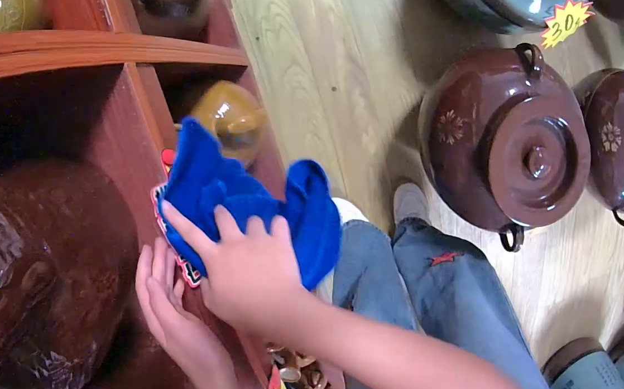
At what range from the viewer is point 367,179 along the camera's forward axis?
0.849m

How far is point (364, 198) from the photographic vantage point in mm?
869

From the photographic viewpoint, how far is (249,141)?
0.681m

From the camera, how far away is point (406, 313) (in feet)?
2.061

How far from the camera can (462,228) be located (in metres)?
0.894

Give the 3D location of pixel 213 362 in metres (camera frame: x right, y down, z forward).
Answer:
(-0.081, 0.141, 0.256)

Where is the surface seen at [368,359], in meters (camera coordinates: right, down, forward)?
(0.045, 0.120, 0.230)

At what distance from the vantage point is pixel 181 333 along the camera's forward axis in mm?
253

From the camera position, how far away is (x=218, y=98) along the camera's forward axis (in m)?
0.626

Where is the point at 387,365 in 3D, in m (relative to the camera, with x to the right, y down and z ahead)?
(0.060, 0.125, 0.229)

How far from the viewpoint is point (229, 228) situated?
12.45 inches

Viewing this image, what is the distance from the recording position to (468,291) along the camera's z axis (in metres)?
0.545
